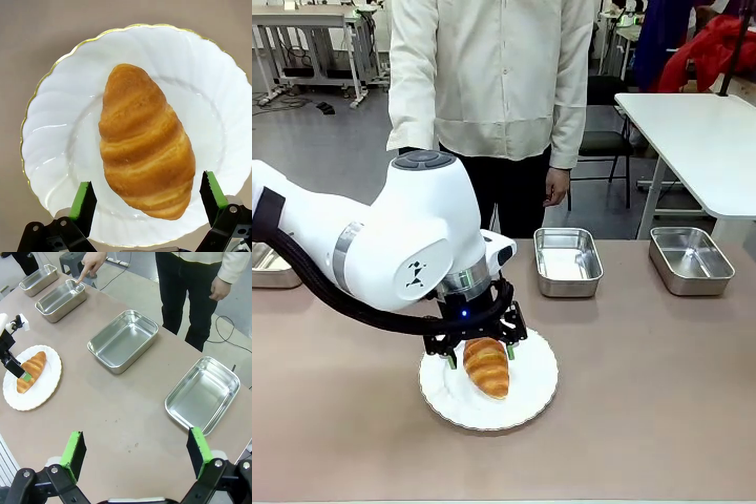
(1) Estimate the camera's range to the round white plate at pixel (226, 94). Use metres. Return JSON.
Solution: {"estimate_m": 0.146}
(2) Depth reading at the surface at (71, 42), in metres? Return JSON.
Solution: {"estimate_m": 0.131}
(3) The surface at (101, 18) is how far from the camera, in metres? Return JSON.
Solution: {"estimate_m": 0.127}
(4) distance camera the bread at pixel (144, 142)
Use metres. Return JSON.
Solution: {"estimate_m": 0.118}
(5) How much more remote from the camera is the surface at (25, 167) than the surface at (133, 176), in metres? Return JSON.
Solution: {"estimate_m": 0.025}
